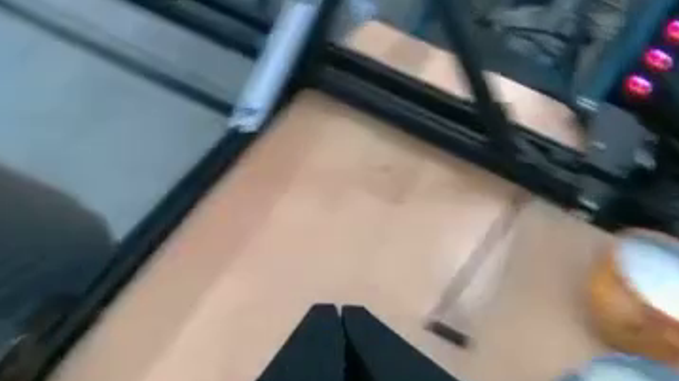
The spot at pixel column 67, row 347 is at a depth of 37.0 centimeters.
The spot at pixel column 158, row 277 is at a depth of 42.7 centimeters.
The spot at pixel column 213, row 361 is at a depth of 39.1 centimeters.
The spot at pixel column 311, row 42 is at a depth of 60.2 centimeters.
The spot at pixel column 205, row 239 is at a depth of 46.3 centimeters.
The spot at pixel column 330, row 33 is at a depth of 60.8 centimeters.
